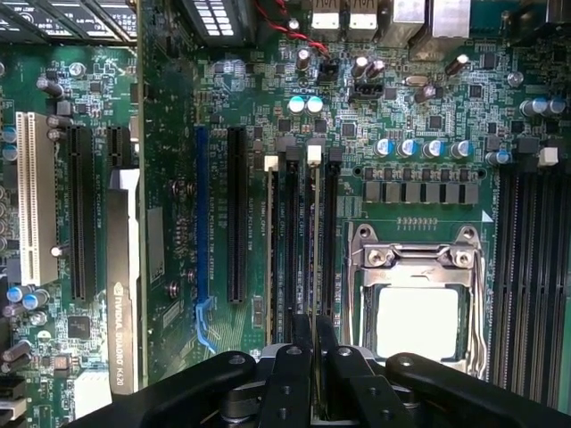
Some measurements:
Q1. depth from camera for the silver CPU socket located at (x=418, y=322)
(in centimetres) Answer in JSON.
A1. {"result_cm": 18.4}

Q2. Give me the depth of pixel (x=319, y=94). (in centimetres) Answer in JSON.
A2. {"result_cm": 18.3}

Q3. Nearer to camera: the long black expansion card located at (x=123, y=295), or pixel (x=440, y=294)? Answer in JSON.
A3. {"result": "long black expansion card located at (x=123, y=295)"}

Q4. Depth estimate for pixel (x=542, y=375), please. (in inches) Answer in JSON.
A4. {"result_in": 7.6}

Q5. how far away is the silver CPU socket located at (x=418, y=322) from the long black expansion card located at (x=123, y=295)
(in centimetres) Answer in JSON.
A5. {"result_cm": 14.4}

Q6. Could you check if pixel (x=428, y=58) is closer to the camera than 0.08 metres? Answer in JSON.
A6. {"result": false}

